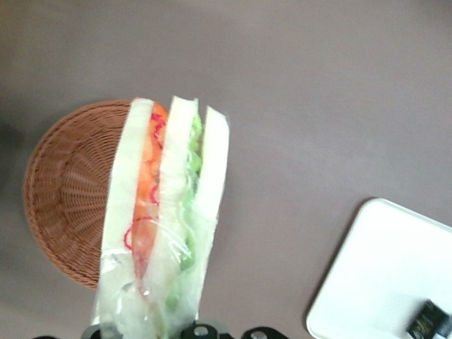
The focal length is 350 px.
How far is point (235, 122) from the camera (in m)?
0.562
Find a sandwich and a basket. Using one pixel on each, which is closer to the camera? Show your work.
Sandwich: pixel (163, 228), depth ≈ 12.8 cm
Basket: pixel (69, 192), depth ≈ 56.1 cm
Compare the depths: 12.8 < 56.1
Closer: sandwich
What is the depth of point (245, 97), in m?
0.556
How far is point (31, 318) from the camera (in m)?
0.612
